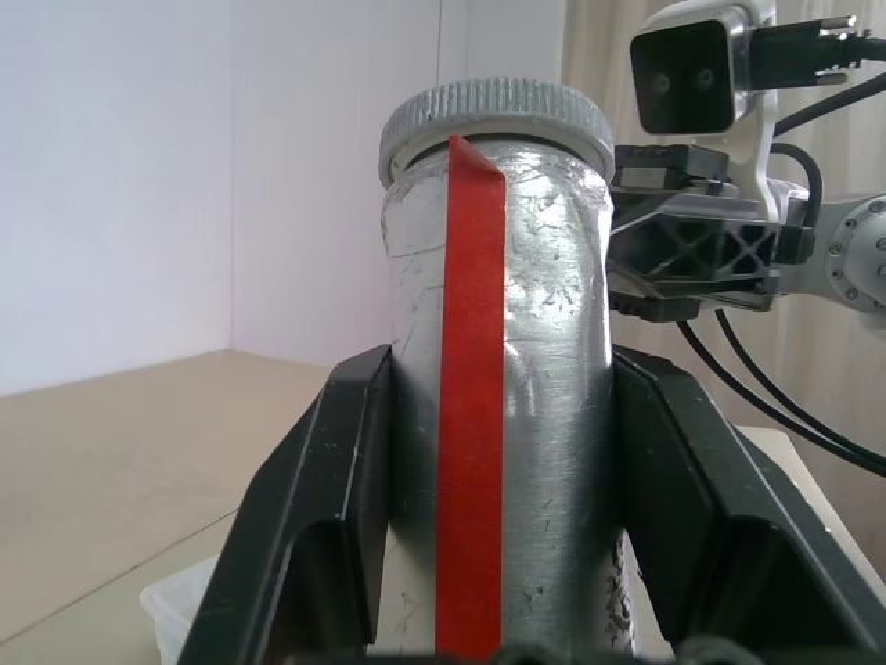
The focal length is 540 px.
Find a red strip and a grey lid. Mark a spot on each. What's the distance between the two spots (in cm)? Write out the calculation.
Red strip: pixel (472, 366), depth ≈ 7.5 cm
Grey lid: pixel (528, 107), depth ≈ 9.0 cm
Gap across the image ≈ 4.4 cm
Depth gap = 9.0 - 7.5 = 1.5 cm
Total distance = √(gap across the image² + depth gap²) = √(4.4² + 1.5²) = 4.6 cm
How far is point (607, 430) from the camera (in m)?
0.082
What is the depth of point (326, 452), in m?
0.065
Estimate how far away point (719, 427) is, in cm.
6.8
